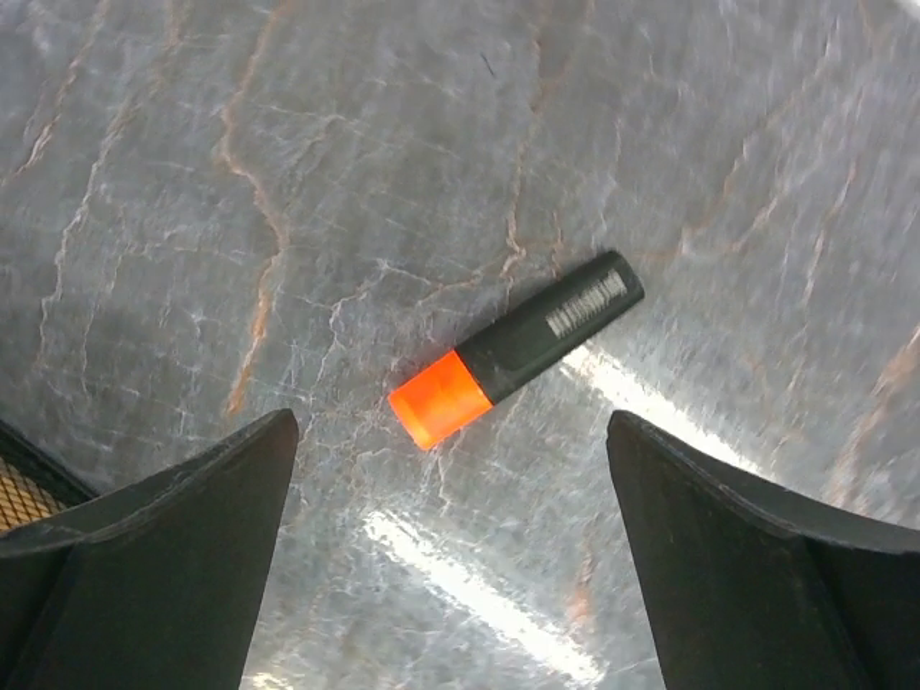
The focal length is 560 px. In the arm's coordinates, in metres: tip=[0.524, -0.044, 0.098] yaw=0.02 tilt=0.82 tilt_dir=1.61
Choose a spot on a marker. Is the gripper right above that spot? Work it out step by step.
Marker: at (512, 351)
Spot straight below the gripper: (455, 393)
Error right in the image: about 0.022 m
Error up in the image: about 0.016 m
Image right, in the arm's axes = (cos(yaw), sin(yaw)) = (cos(0.02), sin(0.02)) = (1.000, 0.020)
Image up, in the arm's axes = (-sin(yaw), cos(yaw)) = (-0.020, 1.000)
Move = error right * image right + error up * image up = 0.022 * (1.000, 0.020) + 0.016 * (-0.020, 1.000) = (0.022, 0.016) m
New position = tip + move = (0.524, -0.044) + (0.022, 0.016) = (0.546, -0.028) m
Distance to move = sqrt(0.022^2 + 0.016^2) = 0.027 m
Lined up (within 0.02 m)? 0.027 >= 0.02, so no
